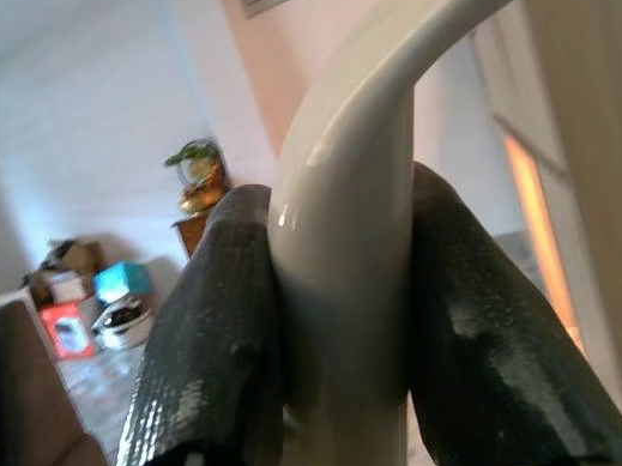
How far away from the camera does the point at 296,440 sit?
0.251ft

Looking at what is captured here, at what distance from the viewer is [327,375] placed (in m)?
0.073

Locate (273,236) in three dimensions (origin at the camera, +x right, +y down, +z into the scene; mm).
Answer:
(-6, 0, 70)

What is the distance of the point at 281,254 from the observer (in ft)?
0.225

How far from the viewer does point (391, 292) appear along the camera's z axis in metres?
0.069

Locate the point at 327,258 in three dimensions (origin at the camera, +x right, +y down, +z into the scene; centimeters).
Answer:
(0.2, 0.3, 6.6)

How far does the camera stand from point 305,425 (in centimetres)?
7.6

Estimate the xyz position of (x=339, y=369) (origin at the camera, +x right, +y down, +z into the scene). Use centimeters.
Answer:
(0.4, 2.0, 7.2)

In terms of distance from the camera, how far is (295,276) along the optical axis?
0.225 feet

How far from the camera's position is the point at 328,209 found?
0.062 meters

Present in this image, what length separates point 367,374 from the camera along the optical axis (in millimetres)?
73

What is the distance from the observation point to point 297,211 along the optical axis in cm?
6.5
